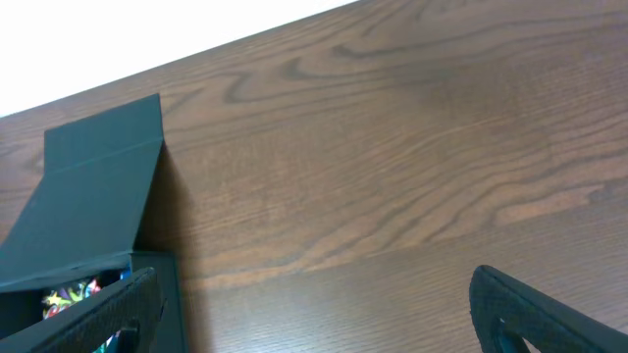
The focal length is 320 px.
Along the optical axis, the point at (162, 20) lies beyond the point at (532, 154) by 7.5cm.
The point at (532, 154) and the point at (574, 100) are 8.4cm apart.
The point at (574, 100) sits 36.9cm from the camera.
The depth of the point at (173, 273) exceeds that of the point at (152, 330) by 30.4cm.
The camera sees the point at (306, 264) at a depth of 37.8cm.
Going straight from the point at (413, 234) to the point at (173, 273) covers 29.8cm.
